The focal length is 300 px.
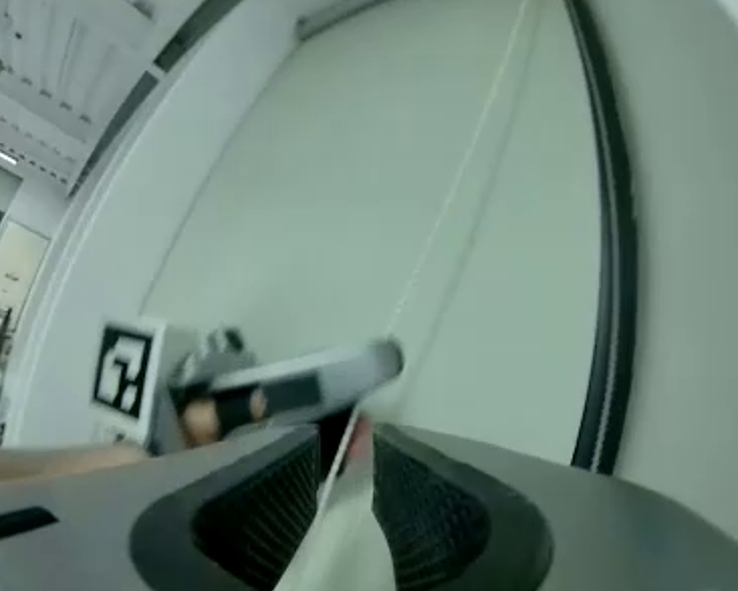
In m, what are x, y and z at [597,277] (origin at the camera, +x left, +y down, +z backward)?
(-0.181, -0.012, -0.213)

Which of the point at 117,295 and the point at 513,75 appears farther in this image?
the point at 117,295

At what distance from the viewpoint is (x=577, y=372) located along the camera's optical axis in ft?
0.633

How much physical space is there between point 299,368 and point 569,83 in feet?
1.369

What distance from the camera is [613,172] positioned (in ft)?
0.802

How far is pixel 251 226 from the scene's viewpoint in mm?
443

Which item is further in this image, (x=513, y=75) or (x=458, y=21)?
(x=458, y=21)

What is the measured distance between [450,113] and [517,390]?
13.12 inches

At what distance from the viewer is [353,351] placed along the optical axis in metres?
0.149

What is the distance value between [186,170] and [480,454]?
74.2 centimetres

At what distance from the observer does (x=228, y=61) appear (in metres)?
0.604

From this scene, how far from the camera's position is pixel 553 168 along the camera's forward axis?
263 millimetres

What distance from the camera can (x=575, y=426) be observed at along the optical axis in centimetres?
18.3

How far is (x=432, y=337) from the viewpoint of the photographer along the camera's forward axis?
0.832 feet

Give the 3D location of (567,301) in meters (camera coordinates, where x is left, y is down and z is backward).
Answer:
(-0.153, 0.006, -0.216)

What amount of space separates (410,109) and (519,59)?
0.553ft

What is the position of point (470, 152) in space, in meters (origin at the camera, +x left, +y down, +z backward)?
(-0.116, -0.159, -0.314)

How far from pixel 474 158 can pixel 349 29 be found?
64.6cm

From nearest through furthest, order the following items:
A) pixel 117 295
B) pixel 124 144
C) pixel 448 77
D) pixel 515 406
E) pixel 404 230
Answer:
1. pixel 515 406
2. pixel 404 230
3. pixel 448 77
4. pixel 117 295
5. pixel 124 144

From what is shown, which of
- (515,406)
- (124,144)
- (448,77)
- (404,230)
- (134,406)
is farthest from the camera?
(124,144)

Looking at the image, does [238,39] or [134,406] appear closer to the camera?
[134,406]

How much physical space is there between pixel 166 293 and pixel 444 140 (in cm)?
54.6

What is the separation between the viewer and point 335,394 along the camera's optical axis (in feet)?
0.476
